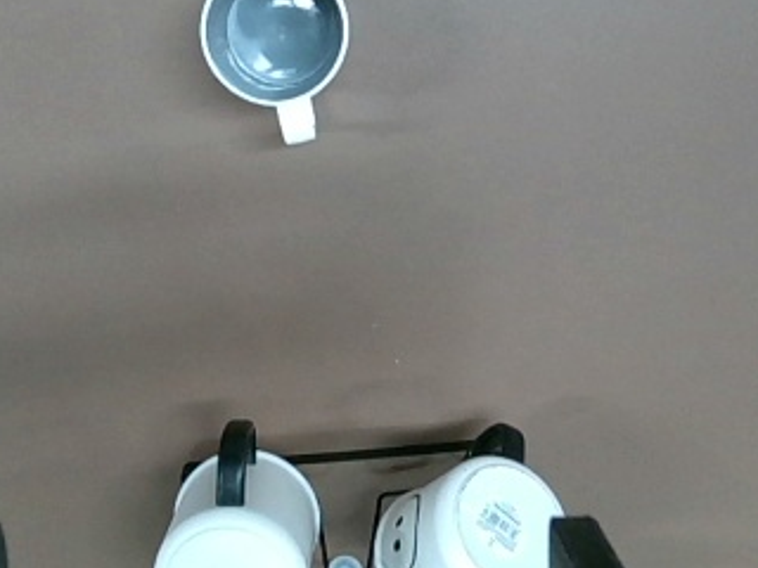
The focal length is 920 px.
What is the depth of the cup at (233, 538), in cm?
50.5
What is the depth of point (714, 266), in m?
0.624
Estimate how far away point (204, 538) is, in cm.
49.5
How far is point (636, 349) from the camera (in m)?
0.634
